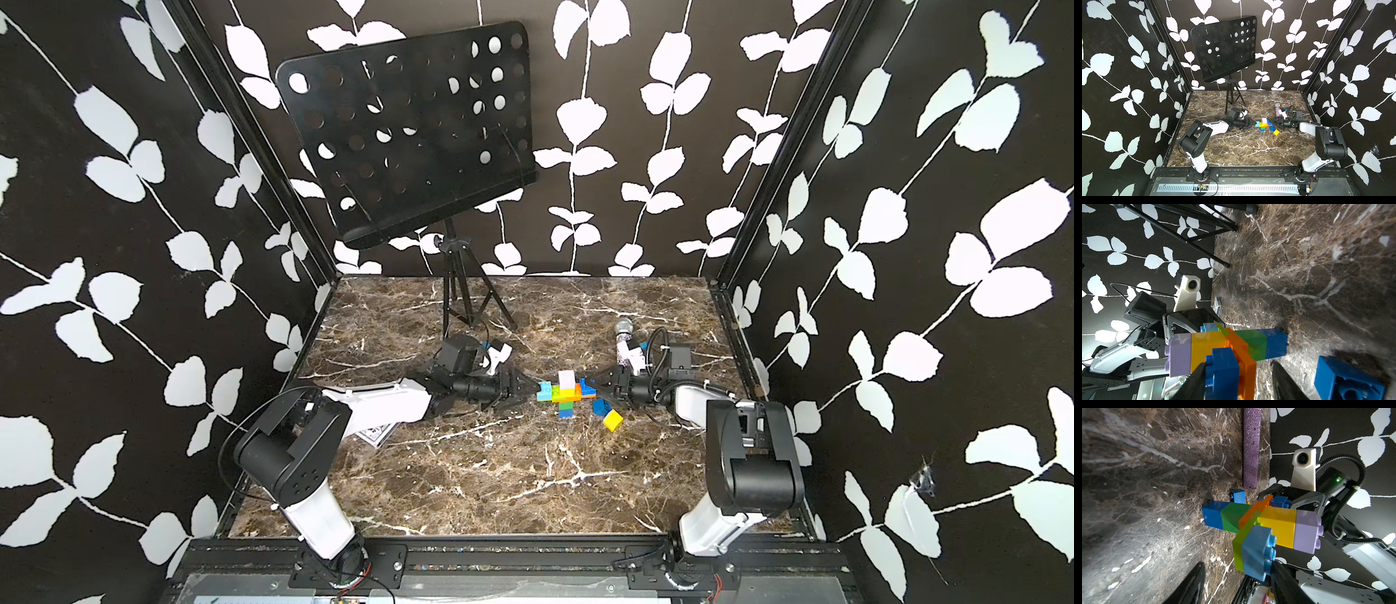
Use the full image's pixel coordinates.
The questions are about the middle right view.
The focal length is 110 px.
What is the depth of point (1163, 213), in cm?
64.8
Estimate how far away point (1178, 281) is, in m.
0.237
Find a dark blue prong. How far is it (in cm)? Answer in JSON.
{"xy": [1223, 370], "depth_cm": 8.0}
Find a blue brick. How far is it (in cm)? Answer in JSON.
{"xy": [1348, 380], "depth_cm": 9.2}
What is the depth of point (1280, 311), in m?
0.182
